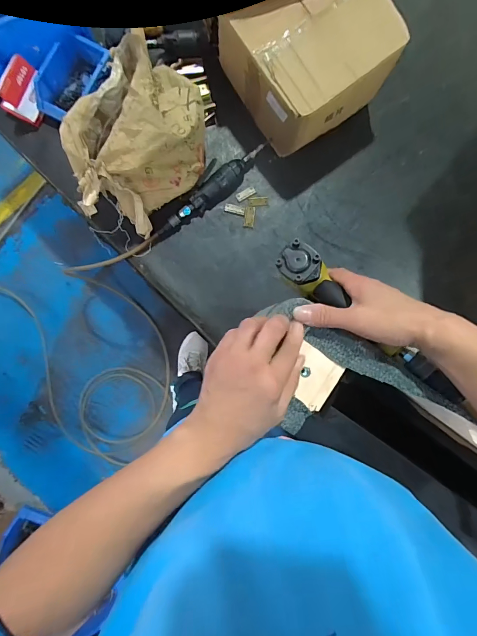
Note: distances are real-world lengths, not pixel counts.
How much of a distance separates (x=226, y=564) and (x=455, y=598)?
13.7 cm

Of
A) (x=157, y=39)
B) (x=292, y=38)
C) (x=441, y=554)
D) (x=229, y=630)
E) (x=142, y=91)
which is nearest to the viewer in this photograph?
(x=229, y=630)

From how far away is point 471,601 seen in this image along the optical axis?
0.645 ft

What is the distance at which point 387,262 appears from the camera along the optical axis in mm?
884

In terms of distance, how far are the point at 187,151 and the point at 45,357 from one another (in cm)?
95.4

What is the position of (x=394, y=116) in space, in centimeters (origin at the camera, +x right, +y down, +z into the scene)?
(39.8, -51.4, 86.6)

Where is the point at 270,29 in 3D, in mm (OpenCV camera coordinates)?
(61, -557, 656)

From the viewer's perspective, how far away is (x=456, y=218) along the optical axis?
2.855 feet

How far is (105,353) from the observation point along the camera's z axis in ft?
4.213

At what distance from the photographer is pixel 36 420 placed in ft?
4.105

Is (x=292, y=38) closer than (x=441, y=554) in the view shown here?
No

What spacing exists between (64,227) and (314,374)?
4.086 feet

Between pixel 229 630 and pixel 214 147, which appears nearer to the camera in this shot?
pixel 229 630

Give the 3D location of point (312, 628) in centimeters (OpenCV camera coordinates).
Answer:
(3.9, 16.4, 17.9)

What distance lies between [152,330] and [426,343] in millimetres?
1092

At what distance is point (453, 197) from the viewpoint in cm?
86.1

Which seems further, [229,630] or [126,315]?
[126,315]

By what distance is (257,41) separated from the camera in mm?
653

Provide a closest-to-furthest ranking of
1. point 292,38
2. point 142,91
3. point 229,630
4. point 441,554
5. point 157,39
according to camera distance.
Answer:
point 229,630
point 441,554
point 142,91
point 292,38
point 157,39

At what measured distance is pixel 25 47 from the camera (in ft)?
2.486

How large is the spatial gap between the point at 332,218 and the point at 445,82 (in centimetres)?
44.9

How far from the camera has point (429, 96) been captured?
0.868 metres

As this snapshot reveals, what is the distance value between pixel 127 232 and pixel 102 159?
211 mm
